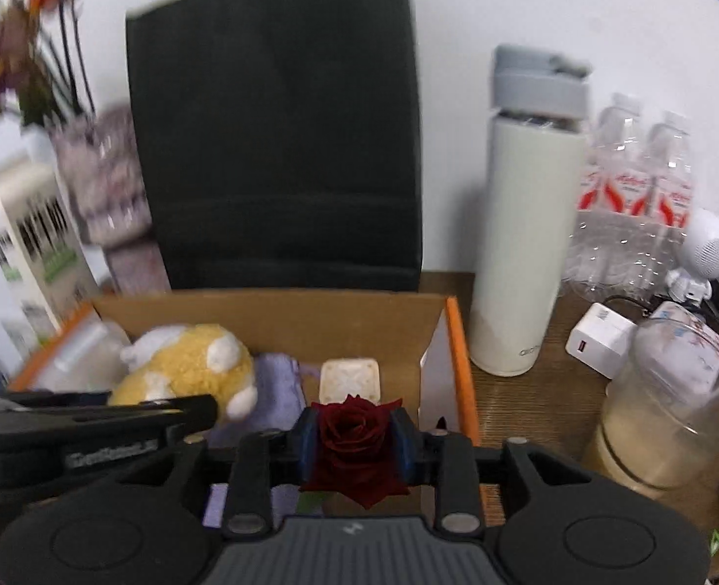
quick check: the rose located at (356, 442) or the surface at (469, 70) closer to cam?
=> Going with the rose located at (356, 442).
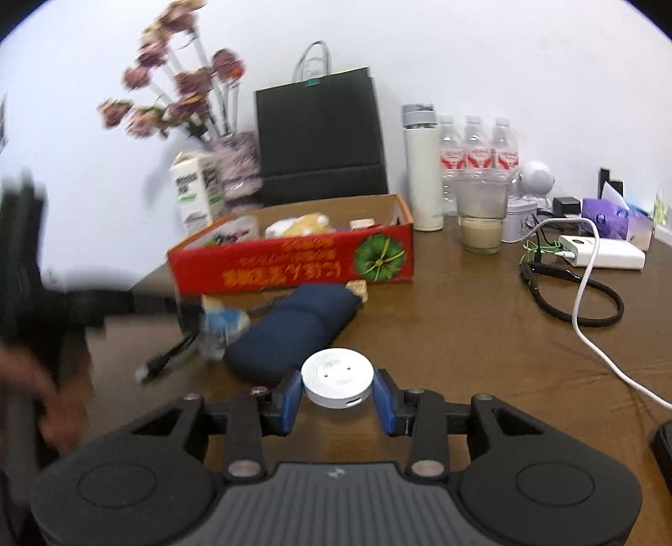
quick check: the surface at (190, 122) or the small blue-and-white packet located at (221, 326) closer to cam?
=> Going with the small blue-and-white packet located at (221, 326).
